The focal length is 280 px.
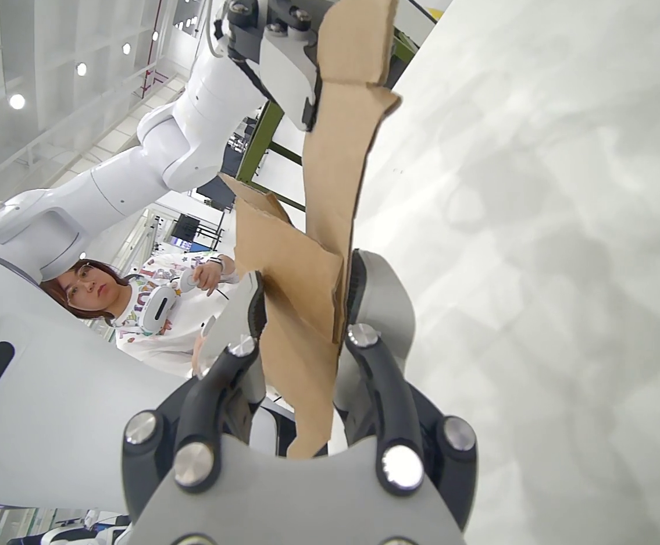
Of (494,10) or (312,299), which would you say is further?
(494,10)

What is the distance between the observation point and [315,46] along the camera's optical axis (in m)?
0.113

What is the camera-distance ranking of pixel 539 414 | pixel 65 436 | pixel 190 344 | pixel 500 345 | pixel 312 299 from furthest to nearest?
pixel 190 344 > pixel 65 436 > pixel 500 345 > pixel 539 414 > pixel 312 299

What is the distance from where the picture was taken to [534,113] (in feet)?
0.819

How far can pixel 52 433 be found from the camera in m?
0.272

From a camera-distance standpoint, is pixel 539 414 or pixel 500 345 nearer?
pixel 539 414

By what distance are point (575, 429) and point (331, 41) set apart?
0.797 feet

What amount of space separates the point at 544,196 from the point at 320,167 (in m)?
0.215

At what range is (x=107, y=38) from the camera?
3679 mm

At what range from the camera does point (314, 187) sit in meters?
0.111

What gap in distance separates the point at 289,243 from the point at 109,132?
6.789 m

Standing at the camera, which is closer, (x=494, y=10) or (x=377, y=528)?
(x=377, y=528)

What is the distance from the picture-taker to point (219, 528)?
48mm

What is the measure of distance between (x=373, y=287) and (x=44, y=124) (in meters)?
5.727

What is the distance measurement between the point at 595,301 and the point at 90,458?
52.8 centimetres

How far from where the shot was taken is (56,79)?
3245 mm

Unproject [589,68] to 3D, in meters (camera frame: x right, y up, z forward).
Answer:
(0.216, 0.169, 0.212)

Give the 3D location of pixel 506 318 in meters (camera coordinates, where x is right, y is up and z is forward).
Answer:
(0.142, -0.036, 0.225)

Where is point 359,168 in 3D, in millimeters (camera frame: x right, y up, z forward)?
(9, 34, 88)

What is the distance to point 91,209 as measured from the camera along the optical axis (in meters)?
0.392

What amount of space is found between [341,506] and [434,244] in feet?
0.986

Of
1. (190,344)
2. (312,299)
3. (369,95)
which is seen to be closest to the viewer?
(369,95)

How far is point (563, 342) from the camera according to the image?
185mm
